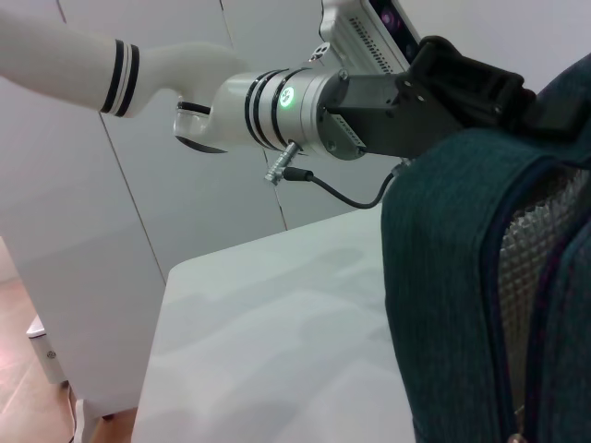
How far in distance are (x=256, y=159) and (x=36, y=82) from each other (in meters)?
0.89

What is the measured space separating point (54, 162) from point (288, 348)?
0.95 meters

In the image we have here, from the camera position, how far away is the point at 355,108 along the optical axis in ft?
1.08

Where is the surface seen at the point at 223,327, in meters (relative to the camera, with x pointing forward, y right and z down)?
(0.537, -0.075, 0.100)

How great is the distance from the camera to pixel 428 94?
0.886 ft

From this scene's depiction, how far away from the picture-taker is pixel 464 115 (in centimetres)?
26.6

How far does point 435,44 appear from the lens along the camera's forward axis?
26.4 cm

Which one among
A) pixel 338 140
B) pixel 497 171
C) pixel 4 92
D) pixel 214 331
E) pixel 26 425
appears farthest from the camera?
pixel 26 425

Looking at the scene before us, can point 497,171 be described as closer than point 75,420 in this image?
Yes

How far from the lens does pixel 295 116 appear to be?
37.0 cm

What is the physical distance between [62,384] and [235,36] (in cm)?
122.1

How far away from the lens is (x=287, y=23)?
47.69 inches

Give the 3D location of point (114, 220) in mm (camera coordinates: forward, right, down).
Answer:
(1293, -430, -7)

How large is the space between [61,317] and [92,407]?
0.888 feet

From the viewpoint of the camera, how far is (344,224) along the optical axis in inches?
30.03

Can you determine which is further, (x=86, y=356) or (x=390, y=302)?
(x=86, y=356)

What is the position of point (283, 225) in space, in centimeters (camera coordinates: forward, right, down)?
(135.7, -4.6, 0.6)

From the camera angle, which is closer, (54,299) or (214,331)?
(214,331)

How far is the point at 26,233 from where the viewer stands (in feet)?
4.17

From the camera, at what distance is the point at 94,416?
147.7 centimetres

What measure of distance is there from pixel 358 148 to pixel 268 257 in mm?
348

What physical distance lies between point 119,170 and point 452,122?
1.10m

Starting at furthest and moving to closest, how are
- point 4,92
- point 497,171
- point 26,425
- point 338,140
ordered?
1. point 26,425
2. point 4,92
3. point 338,140
4. point 497,171
